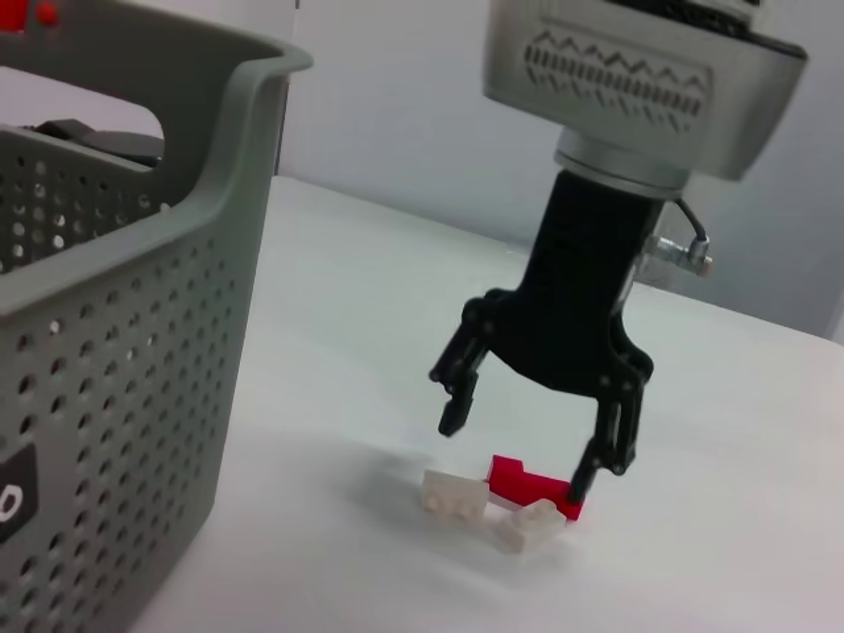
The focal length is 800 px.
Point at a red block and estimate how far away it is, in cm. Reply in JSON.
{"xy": [528, 482], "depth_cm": 39.7}
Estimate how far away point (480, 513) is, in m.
0.379
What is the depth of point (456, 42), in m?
0.760
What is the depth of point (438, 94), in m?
0.782
